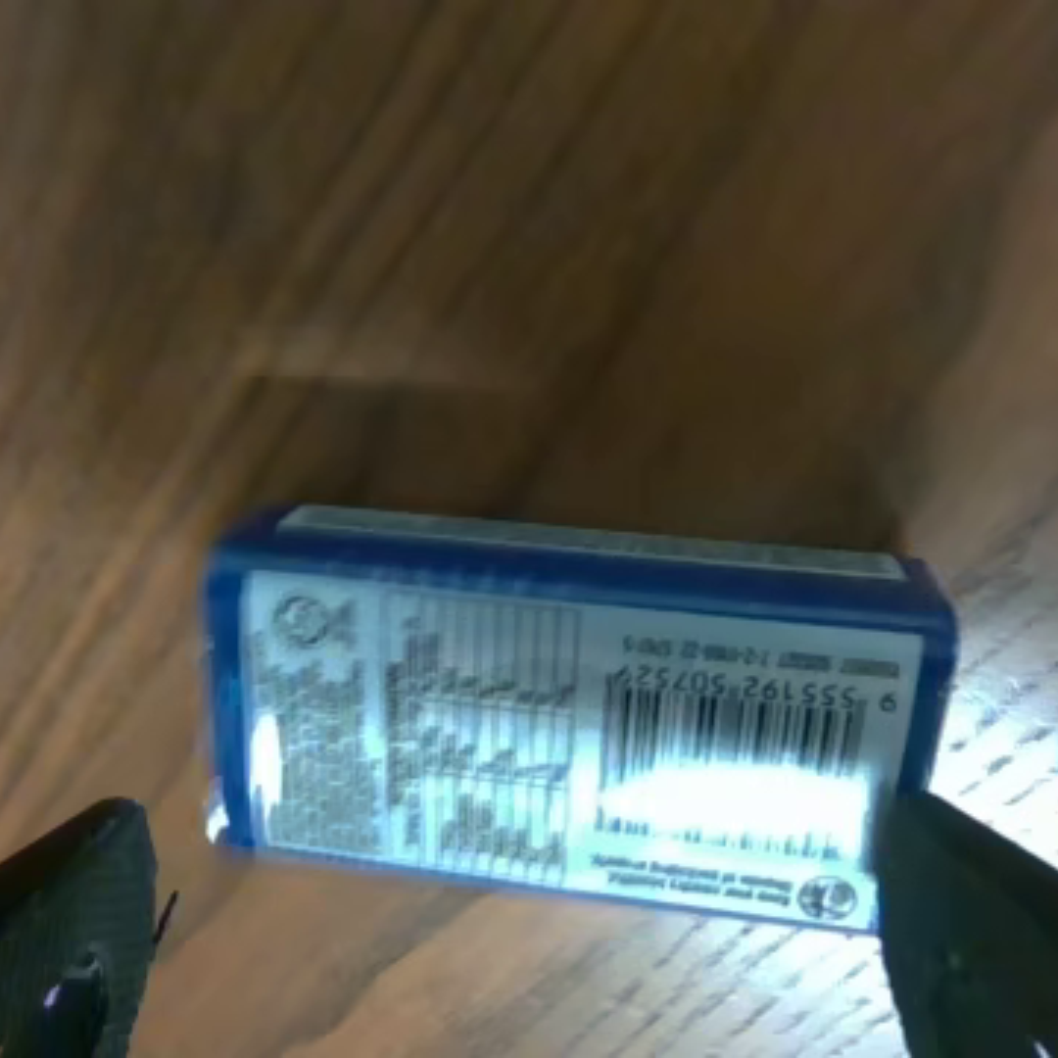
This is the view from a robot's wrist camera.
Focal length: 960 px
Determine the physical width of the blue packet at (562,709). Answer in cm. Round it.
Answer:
4 centimeters
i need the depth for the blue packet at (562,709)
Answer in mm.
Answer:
98 millimeters
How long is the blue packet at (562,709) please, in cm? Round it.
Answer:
7 centimeters
